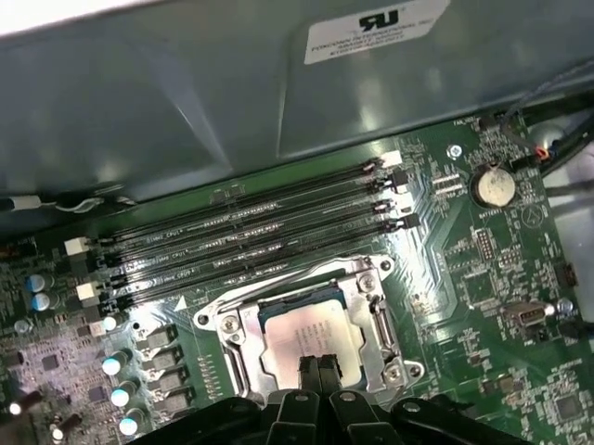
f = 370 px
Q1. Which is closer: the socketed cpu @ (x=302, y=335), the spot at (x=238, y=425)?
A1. the spot at (x=238, y=425)

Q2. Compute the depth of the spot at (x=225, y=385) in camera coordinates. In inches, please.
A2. 7.1 inches

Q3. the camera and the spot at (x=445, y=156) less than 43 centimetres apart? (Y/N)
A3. Y

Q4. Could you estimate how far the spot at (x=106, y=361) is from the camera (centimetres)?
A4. 16.9 centimetres

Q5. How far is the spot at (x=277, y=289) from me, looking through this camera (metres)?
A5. 0.180 metres

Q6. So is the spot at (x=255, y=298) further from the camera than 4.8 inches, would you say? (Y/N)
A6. Y

